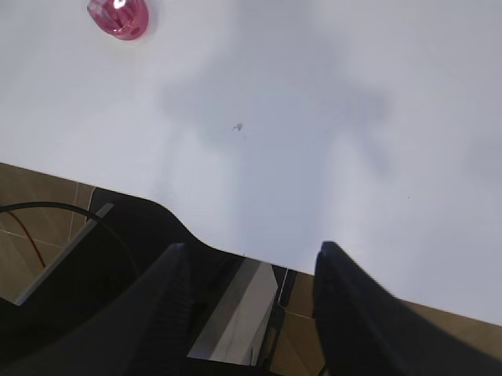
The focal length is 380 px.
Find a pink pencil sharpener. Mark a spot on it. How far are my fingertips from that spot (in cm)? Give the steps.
Where the fingertips would meet: at (249, 253), depth ~ 12.1 cm
Pink pencil sharpener: at (122, 19), depth ~ 28.0 cm
Forward = object depth - fingertip depth = 28.0 - 12.1 = 15.9 cm
Right of the fingertips ~ -9.3 cm
Down from the fingertips ~ -13.7 cm
Distance = sqrt(forward**2 + right**2 + down**2) = sqrt(15.9**2 + (-9.3)**2 + (-13.7)**2) = 23.0 cm
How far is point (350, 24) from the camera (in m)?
0.273
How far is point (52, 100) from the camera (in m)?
0.315
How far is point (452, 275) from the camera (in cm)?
27.7
